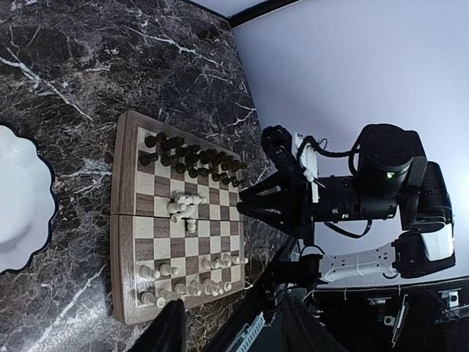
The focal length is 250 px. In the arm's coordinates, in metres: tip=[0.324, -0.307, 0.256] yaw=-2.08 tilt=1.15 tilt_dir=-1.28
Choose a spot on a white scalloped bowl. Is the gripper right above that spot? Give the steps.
White scalloped bowl: at (28, 204)
Where the gripper would land: (51, 263)
Gap right in the picture ≈ -0.035 m
Gap up in the picture ≈ 0.059 m
Picture right, in the arm's axes = (cos(yaw), sin(yaw)) = (cos(-2.08), sin(-2.08)) = (-0.487, -0.873)
Picture up, in the arm's axes = (-sin(yaw), cos(yaw)) = (0.873, -0.487)
Move = gap right × picture right + gap up × picture up = -0.035 × (-0.487, -0.873) + 0.059 × (0.873, -0.487) = (0.069, 0.002) m
New position = tip + move = (0.324, -0.307) + (0.069, 0.002) = (0.393, -0.305) m
Length of the move = √(0.069² + 0.002²) = 0.069 m
Lined up (within 0.02 m)? 0.069 ≥ 0.02, so no
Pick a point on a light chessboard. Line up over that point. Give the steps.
Light chessboard: at (147, 240)
Where the gripper would land: (51, 263)
Gap right in the picture ≈ 0.122 m
Gap up in the picture ≈ 0.037 m
Picture right, in the arm's axes = (cos(yaw), sin(yaw)) = (cos(-2.08), sin(-2.08)) = (-0.487, -0.873)
Picture up, in the arm's axes = (-sin(yaw), cos(yaw)) = (0.873, -0.487)
Move = gap right × picture right + gap up × picture up = 0.122 × (-0.487, -0.873) + 0.037 × (0.873, -0.487) = (-0.027, -0.125) m
New position = tip + move = (0.324, -0.307) + (-0.027, -0.125) = (0.297, -0.432) m
Length of the move = √((-0.027)² + (-0.125)²) = 0.128 m
Lined up before the move (within 0.02 m)? 0.128 ≥ 0.02, so no
